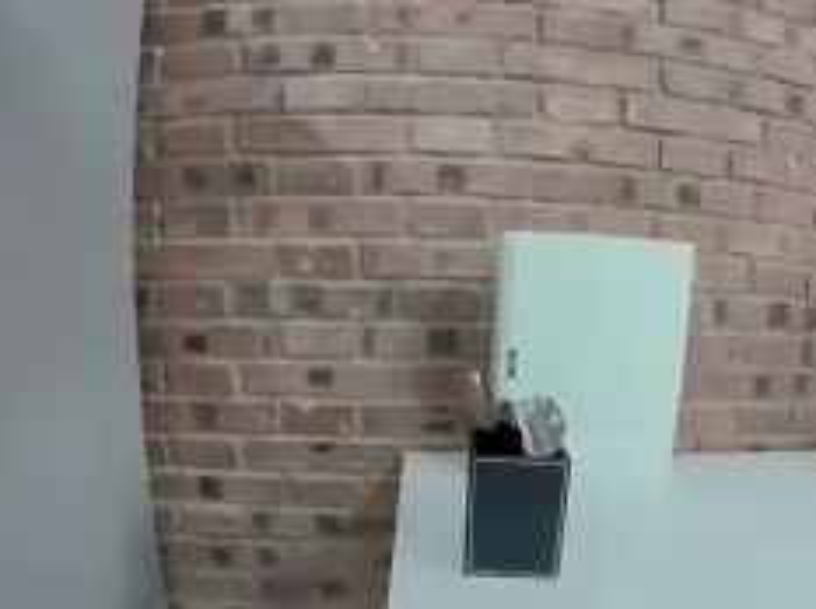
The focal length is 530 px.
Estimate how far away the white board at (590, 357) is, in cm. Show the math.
True span: about 30.1 cm
Opposite edges: (583, 487), (597, 236)
Apparent span = sqrt((597 - 583)^2 + (487 - 236)^2) = 251 px
Depth = focal length * true span / apparent span = 530 * 30.1 / 251 = 63.6 cm
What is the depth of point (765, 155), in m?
0.668
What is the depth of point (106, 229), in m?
0.551
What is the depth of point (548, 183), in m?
0.678
